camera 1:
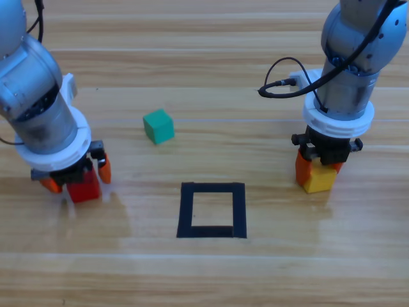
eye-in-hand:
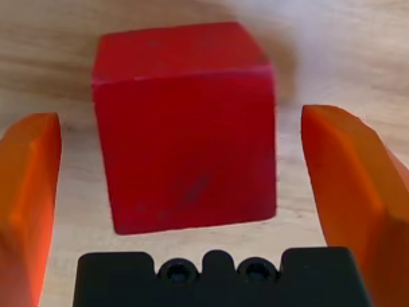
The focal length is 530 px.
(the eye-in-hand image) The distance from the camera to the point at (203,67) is 0.11m.
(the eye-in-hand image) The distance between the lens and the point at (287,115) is 0.16m.
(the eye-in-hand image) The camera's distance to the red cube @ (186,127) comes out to 0.11m.
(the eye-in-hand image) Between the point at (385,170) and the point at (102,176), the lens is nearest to the point at (385,170).
